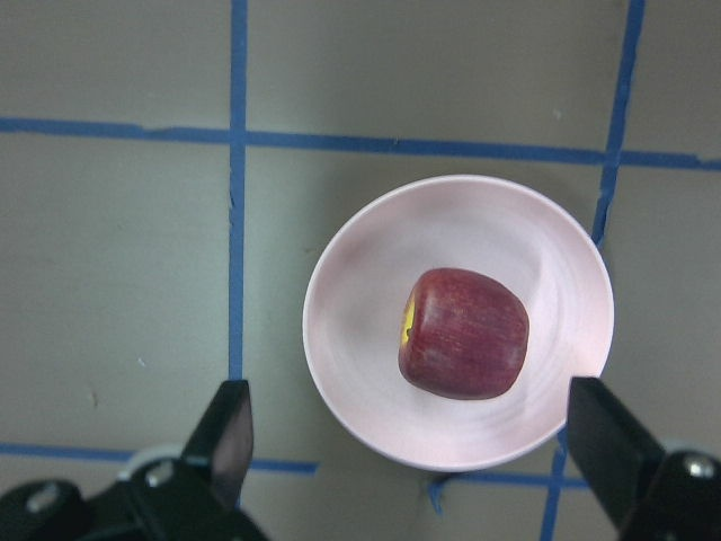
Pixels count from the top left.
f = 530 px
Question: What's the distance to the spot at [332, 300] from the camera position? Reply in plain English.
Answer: Along the camera's viewing axis, the spot at [332, 300] is 350 mm out.

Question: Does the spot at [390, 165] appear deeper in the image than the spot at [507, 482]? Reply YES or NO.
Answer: NO

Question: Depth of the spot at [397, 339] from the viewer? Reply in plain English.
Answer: Looking through the camera, the spot at [397, 339] is about 364 mm away.

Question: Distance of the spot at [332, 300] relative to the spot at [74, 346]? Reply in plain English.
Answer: Straight-line distance, the spot at [74, 346] to the spot at [332, 300]: 190 mm.

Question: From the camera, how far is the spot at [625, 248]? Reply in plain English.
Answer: From where the picture was taken, the spot at [625, 248] is about 352 mm away.

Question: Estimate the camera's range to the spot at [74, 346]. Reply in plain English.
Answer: The distance from the camera to the spot at [74, 346] is 374 mm.

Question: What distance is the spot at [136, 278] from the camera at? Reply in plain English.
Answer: The spot at [136, 278] has a depth from the camera of 361 mm.

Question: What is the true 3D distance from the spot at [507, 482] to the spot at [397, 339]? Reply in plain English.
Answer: The segment joining the spot at [507, 482] and the spot at [397, 339] has a length of 145 mm.

